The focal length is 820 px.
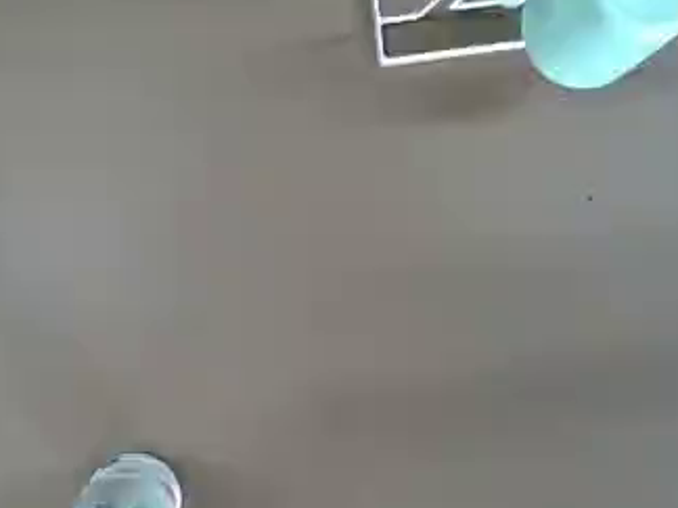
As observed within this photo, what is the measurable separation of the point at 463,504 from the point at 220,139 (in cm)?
31.4

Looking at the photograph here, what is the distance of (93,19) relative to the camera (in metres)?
0.56

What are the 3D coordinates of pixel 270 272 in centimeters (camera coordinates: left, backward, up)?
(4.9, -57.2, -1.4)

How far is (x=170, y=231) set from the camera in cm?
56.5

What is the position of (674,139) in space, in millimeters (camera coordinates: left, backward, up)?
(-229, -601, 77)

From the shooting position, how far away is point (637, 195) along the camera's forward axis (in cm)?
59.9

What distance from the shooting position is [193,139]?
56.6 cm

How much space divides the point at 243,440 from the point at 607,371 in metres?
0.26

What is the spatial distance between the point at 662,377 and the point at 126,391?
1.256ft

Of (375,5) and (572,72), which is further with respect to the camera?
(375,5)

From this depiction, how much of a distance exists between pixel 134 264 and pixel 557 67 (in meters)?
0.30

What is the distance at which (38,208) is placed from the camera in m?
0.56

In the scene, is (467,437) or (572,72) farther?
(467,437)

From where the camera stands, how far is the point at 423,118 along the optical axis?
583 millimetres

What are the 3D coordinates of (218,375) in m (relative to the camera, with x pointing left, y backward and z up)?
(0.086, -0.569, -0.087)

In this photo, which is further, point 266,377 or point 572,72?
point 266,377

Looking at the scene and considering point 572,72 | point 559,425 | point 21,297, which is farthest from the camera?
point 559,425

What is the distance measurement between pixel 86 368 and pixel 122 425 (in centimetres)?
4.8

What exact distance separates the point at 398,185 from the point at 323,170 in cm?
5.3

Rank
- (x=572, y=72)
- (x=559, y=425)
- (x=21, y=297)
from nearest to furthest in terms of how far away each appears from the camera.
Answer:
1. (x=572, y=72)
2. (x=21, y=297)
3. (x=559, y=425)

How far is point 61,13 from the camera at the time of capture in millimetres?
556

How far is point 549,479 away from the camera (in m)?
0.59

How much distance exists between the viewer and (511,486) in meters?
0.59
